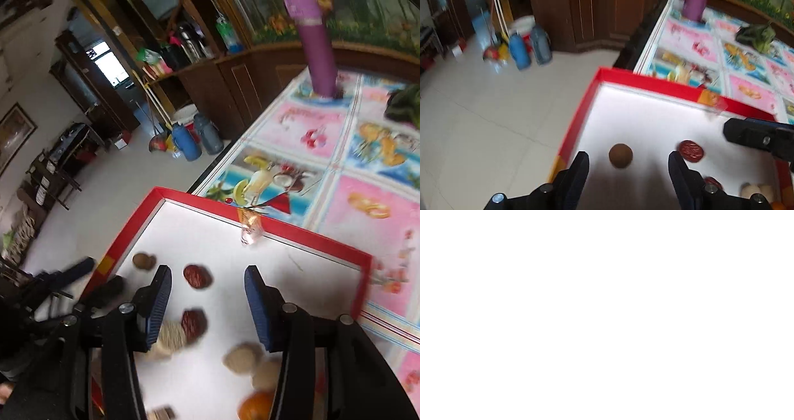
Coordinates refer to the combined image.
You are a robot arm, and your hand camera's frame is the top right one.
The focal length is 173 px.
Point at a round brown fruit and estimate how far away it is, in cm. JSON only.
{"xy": [620, 156], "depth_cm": 14.0}
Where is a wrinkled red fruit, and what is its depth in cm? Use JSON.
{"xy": [691, 150], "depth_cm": 15.1}
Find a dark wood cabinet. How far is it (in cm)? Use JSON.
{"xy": [585, 11], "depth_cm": 116.1}
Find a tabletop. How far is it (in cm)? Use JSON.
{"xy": [756, 67], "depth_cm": 30.0}
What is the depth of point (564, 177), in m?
0.09
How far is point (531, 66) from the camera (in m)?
1.33
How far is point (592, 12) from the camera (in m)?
1.19
